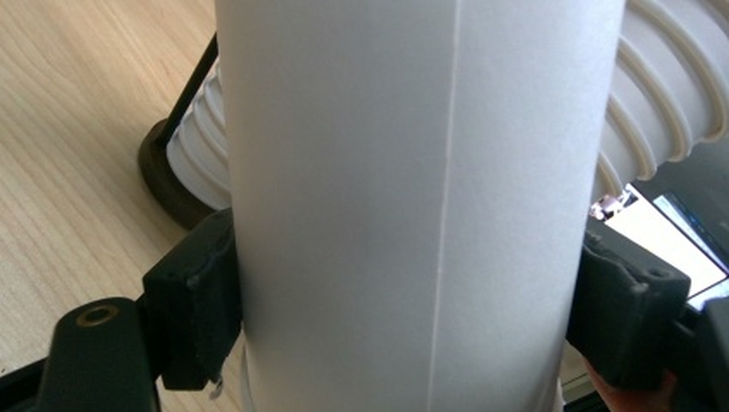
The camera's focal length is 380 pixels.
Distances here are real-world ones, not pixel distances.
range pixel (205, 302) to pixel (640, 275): 7 centimetres
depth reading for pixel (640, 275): 6 centimetres
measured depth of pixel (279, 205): 6 centimetres
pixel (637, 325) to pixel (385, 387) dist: 4 centimetres
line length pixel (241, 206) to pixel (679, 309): 8 centimetres
